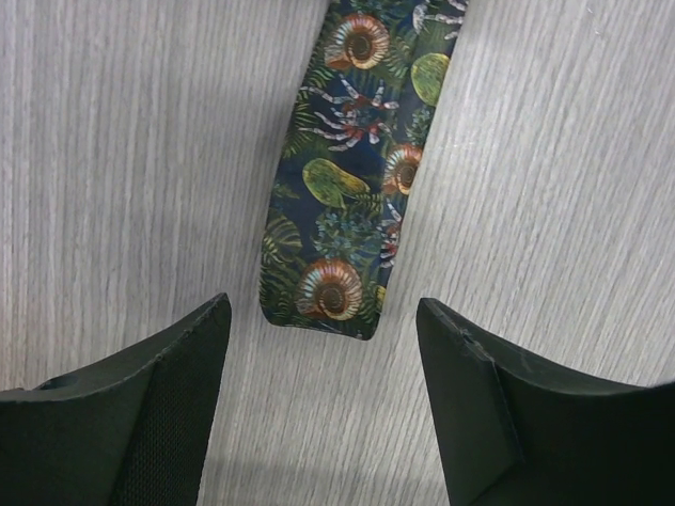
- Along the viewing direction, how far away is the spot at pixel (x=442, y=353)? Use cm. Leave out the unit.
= 12.1
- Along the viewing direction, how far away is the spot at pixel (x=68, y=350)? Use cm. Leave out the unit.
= 18.3
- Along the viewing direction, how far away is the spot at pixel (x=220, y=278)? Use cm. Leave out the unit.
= 17.6
